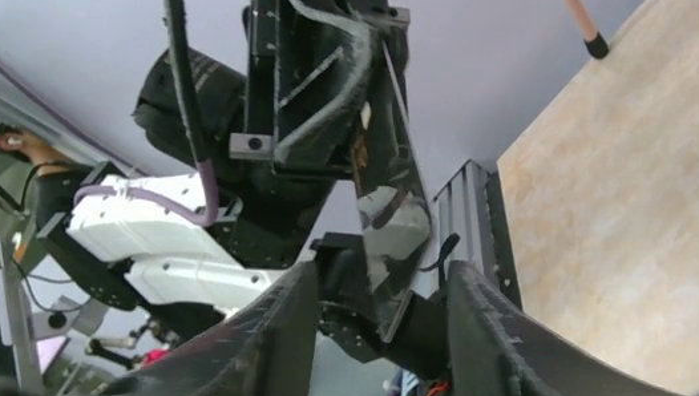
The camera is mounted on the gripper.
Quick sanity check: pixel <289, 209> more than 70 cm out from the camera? no
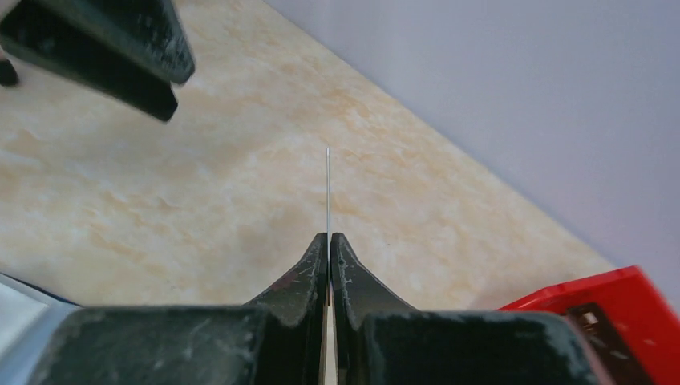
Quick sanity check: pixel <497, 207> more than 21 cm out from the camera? yes
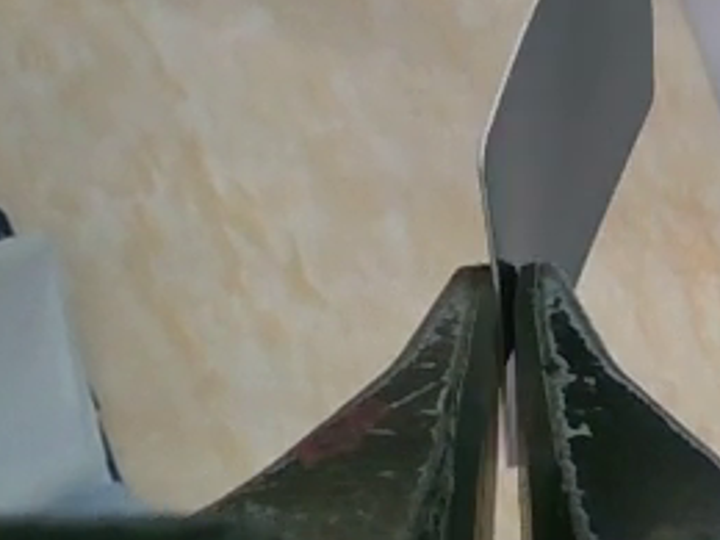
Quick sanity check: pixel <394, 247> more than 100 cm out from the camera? no
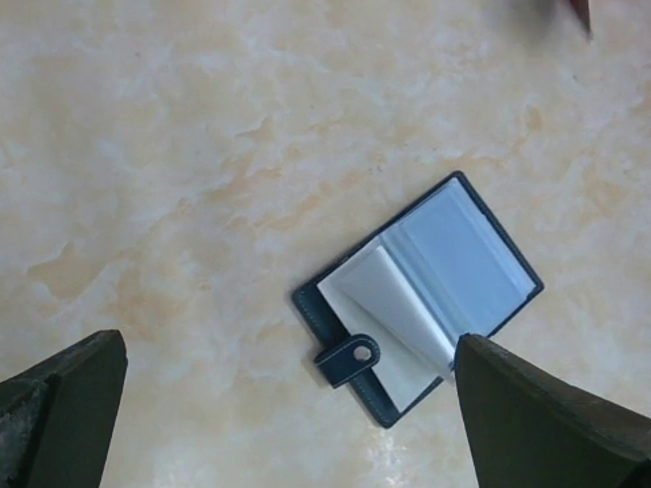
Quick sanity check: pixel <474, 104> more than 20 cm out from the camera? yes
